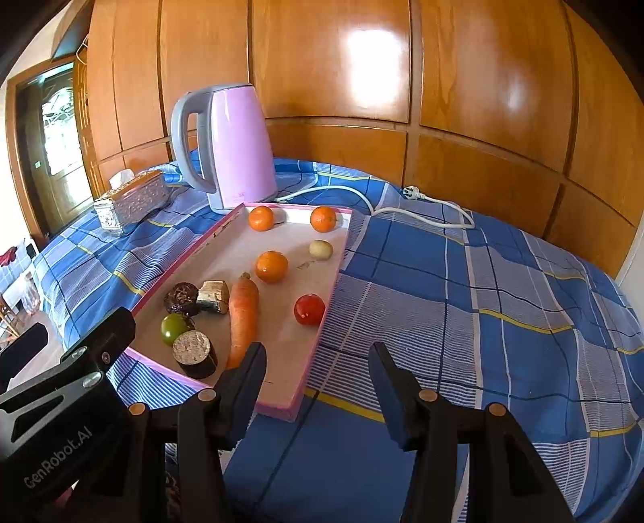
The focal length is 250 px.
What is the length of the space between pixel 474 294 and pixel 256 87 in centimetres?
63.8

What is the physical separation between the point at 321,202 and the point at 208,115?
26.4 centimetres

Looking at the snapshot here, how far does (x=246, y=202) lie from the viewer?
1.288 ft

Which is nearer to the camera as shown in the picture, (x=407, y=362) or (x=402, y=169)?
(x=407, y=362)

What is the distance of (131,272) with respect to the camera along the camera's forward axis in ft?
0.979

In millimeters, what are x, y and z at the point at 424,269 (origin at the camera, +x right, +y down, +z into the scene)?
(144, -14, 309)

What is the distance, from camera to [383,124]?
0.444 meters

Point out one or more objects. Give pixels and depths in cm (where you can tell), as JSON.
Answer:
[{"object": "green tomato", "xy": [174, 328], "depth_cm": 19.0}, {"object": "pink kettle", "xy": [237, 149], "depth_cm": 36.2}, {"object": "carrot", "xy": [242, 318], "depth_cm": 20.8}, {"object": "red tomato", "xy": [308, 309], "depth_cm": 21.9}, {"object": "pink tray", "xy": [327, 298]}, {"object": "small pale fruit", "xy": [321, 250], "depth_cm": 29.8}]

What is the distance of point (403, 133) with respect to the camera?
17.16 inches

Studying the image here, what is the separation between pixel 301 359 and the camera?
202mm

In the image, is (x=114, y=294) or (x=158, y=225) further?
(x=158, y=225)

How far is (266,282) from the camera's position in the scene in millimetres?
269

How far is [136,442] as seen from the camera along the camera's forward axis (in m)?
0.048

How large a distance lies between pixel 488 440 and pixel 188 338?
20.8 cm

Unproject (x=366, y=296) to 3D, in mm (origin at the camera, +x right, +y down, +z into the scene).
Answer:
(55, 18, 269)

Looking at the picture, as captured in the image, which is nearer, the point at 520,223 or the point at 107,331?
the point at 107,331

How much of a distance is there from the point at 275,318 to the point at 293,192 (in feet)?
1.134

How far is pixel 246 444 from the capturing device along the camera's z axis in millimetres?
147
